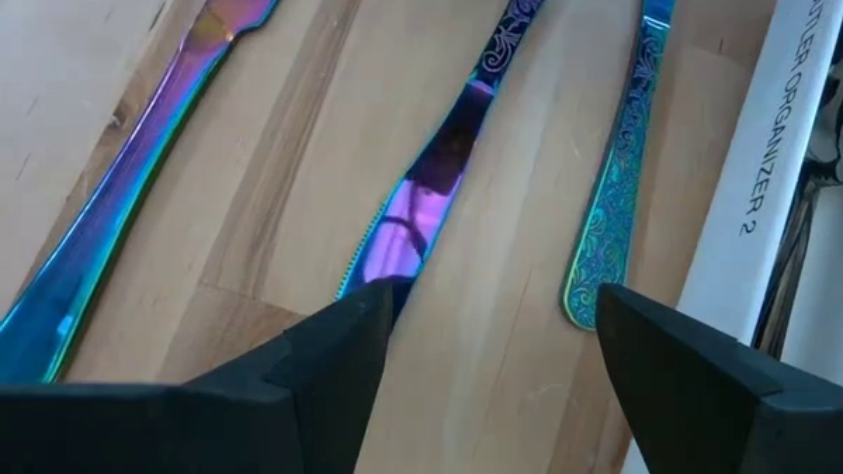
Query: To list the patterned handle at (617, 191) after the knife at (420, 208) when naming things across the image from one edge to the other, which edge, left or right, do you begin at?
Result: left
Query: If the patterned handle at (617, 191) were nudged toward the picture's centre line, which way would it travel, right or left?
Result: left
